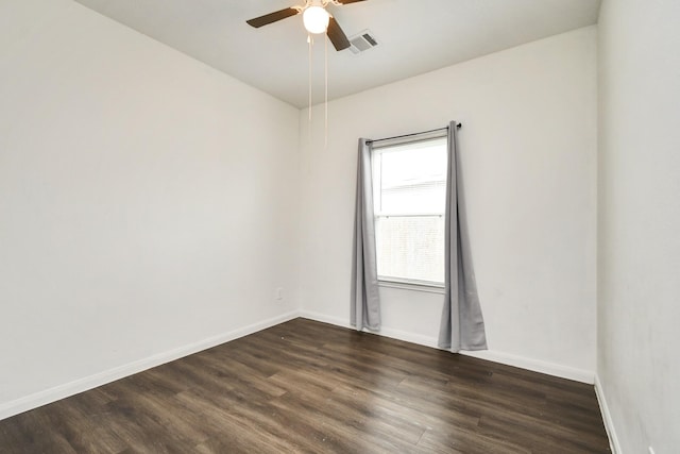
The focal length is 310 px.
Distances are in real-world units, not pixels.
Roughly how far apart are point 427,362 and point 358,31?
2.83 m

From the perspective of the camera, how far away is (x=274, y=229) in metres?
3.80

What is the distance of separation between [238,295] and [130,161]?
5.40ft

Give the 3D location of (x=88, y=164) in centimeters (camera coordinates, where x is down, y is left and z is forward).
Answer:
(-46, 184, 228)

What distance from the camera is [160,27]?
2.47m

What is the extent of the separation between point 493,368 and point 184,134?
3.43 m

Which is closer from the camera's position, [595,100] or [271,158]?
[595,100]

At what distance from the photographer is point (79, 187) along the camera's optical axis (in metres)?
2.24

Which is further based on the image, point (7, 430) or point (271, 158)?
point (271, 158)

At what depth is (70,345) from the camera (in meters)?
2.20

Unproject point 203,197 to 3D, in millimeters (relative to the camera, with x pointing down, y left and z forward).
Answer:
(-290, 1333, 3037)

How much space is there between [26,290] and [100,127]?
4.03ft

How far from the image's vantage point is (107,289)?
2381mm

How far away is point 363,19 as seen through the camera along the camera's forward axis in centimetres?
235

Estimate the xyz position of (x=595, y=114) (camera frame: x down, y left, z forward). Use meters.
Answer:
(-0.85, -1.94, 2.36)

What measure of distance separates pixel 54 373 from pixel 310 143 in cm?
326

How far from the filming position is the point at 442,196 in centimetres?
312

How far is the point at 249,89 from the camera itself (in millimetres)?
3471

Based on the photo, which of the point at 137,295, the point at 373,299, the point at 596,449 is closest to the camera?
the point at 596,449

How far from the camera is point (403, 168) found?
3387mm

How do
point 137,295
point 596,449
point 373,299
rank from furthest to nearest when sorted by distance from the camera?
point 373,299 → point 137,295 → point 596,449

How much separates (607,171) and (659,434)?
1534mm

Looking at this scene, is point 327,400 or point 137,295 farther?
point 137,295
